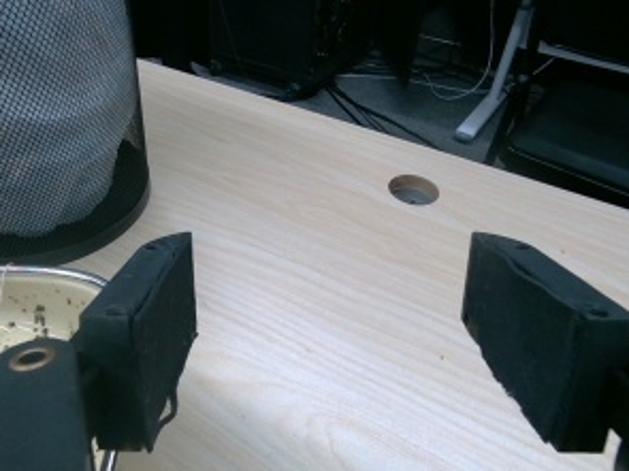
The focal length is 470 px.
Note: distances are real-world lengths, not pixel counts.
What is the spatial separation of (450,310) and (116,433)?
0.315 metres

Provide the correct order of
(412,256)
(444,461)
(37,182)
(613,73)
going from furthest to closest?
(613,73) > (412,256) > (37,182) > (444,461)

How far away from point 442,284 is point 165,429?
0.229 meters

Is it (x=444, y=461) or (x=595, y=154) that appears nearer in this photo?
(x=444, y=461)

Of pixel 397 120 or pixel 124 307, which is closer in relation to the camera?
pixel 124 307

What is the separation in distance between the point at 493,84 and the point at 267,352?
6.491 feet

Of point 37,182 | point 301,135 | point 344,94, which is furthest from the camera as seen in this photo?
point 344,94

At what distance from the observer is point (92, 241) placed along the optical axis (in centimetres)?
36.9

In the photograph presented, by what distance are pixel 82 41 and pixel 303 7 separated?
1.583m

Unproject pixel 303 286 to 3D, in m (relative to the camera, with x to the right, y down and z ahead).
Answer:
(-0.009, 0.040, 0.363)

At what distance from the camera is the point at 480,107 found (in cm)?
193.7

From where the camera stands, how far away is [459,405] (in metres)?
0.297

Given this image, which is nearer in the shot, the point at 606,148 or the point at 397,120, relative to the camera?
the point at 606,148

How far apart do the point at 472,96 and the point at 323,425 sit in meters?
2.027

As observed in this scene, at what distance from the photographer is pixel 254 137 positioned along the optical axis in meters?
0.522

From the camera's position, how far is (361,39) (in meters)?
2.223

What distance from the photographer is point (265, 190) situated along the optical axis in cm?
45.0

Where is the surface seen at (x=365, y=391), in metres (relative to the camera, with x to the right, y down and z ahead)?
(0.032, 0.100, 0.300)

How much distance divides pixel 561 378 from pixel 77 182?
357 mm

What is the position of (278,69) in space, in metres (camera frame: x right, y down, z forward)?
(-0.150, -0.679, 1.878)

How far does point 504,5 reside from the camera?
190.0 cm

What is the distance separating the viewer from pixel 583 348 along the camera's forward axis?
0.221 feet

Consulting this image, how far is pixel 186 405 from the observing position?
0.931 feet
